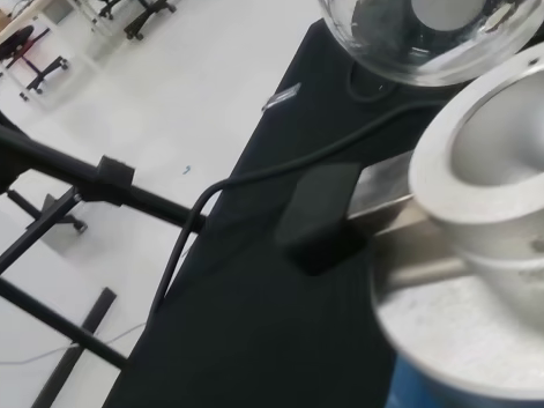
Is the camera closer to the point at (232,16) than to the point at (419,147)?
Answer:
No
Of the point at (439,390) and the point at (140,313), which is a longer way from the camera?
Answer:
point at (140,313)
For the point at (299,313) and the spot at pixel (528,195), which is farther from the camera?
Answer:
point at (299,313)
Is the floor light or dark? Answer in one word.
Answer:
Light
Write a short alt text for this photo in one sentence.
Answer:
A tilted view of a black surface with a cable, a clear rounded object and a white and metal device, above a pale floor with wheeled chair bases.
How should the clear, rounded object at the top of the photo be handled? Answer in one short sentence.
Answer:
Hold it gently and steadily, as it may be breakable.
